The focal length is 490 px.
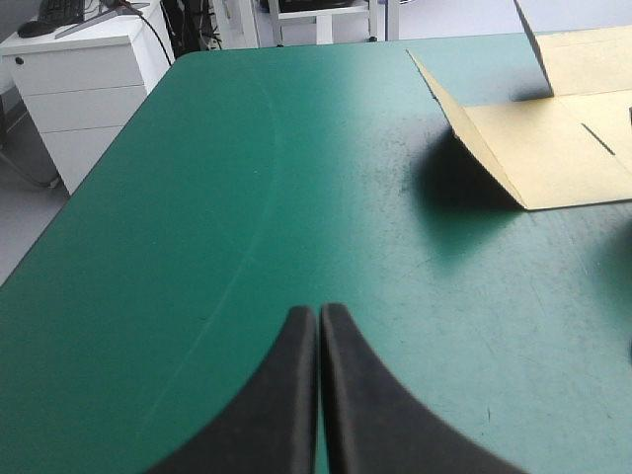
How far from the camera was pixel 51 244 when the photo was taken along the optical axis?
42.4 cm

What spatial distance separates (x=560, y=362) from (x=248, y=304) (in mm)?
203

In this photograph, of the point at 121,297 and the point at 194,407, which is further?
the point at 121,297

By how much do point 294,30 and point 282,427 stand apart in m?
2.990

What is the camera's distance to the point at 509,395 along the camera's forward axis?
0.281 metres

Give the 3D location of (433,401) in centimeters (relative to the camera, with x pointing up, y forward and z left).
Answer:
(-10.8, 28.2, -6.9)

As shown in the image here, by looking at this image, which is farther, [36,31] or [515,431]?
[36,31]

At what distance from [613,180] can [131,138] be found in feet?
1.589

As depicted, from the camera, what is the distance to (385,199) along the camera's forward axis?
42.9cm

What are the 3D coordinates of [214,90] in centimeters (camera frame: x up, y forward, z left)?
(16.0, 63.8, 12.7)

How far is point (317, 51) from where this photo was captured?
70.9 cm

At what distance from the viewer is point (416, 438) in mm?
65

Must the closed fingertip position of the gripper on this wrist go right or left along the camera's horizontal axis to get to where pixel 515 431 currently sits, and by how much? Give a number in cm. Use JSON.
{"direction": "right", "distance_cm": 10.8}

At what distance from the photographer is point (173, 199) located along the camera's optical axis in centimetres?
45.8

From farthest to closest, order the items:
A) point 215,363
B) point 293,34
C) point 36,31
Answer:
point 293,34 > point 36,31 > point 215,363

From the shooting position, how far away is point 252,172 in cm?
48.1

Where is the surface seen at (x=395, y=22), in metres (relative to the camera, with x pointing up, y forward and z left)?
(0.736, 1.895, -0.321)

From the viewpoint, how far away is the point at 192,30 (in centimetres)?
223.2

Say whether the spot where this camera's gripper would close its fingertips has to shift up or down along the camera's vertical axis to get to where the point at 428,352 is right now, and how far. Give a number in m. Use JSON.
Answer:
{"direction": "down", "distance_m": 0.056}

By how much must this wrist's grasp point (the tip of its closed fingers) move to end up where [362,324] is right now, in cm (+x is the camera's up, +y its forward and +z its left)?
(-4.3, 20.7, -3.2)

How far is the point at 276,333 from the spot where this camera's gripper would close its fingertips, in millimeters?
216

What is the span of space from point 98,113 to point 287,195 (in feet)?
4.453

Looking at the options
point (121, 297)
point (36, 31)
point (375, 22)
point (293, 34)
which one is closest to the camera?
point (121, 297)

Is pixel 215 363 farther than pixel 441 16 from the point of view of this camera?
No

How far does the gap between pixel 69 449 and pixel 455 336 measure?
0.782 feet

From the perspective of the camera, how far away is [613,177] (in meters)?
0.425

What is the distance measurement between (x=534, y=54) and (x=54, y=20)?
57.41 inches
